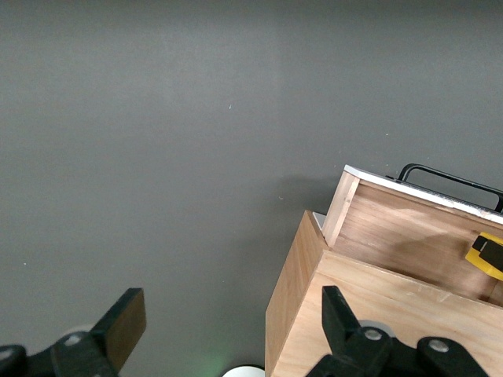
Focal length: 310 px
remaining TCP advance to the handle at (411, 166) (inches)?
12.3 in
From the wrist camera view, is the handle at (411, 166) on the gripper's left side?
no
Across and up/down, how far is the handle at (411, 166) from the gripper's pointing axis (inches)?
right 10.0 in, then up 2.9 in
